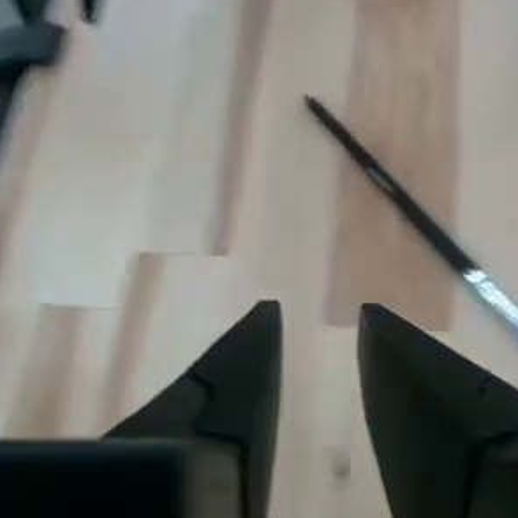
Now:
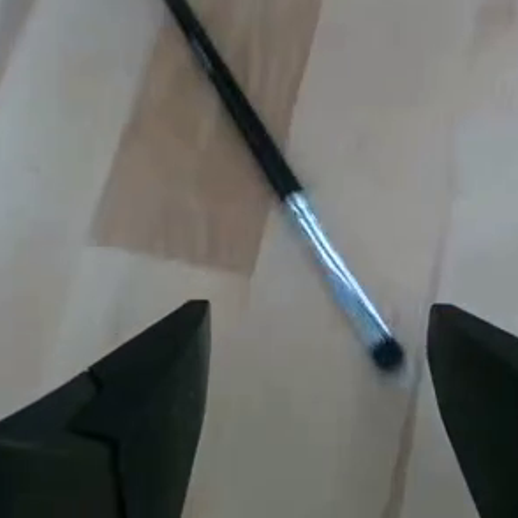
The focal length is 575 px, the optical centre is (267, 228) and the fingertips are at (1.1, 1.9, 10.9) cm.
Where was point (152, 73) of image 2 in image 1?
[343, 195]
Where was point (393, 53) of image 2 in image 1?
out of view
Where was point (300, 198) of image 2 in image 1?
[476, 272]
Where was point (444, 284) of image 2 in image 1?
out of view
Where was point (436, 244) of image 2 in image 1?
out of view
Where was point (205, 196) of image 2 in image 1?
[403, 279]
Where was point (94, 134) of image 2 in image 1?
[311, 247]
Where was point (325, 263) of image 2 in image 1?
[504, 315]
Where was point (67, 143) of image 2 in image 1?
[293, 256]
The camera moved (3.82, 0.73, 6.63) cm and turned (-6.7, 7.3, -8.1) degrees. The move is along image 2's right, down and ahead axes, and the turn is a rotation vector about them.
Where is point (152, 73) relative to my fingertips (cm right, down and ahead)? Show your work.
Match in image 1: (343, 195)
Lens distortion: small
Corrected for the turn = (343, 195) rotated by (6.7, -7.3, 8.1) degrees = (279, 133)
Parallax in x = 279 − 152 = 127 px
Pixels from centre = 279 − 267 = 12 px
Depth = (focal length × move right − pixels from centre × move ahead) ÷ parallax = (575 × 3.82 − 12 × 6.63) ÷ 127 = (2196.5 − 79.56) ÷ 127 = 2116.94 ÷ 127 = 16.7 cm
Right of the camera = (x − centre x) × depth ÷ focal length = (152 − 267) × 16.7 ÷ 575 = -3.3 cm
Down from the camera = (y − centre y) × depth ÷ focal length = (73 − 228) × 16.7 ÷ 575 = -4.5 cm
Offset = (right, down, depth) − fingertips = (-3.3, -4.5, 16.7) − (1.1, 1.9, 10.9) = (-4.4, -6.4, 5.8) cm
Would the fingertips close on that exact spot? no
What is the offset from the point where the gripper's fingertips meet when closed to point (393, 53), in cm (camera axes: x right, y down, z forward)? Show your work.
Match in image 1: out of view, so can't triangulate
Depth ≈ 15.7 cm
Right of the camera = (x − centre x) × depth ÷ focal length = (393 − 267) × 15.7 ÷ 575 = 3.4 cm
Down from the camera = (y − centre y) × depth ÷ focal length = (53 − 228) × 15.7 ÷ 575 = -4.8 cm
Offset = (right, down, depth) − fingertips = (3.4, -4.8, 15.7) − (1.1, 1.9, 10.9) = (2.3, -6.7, 4.8) cm
Would the fingertips close on that exact spot? no
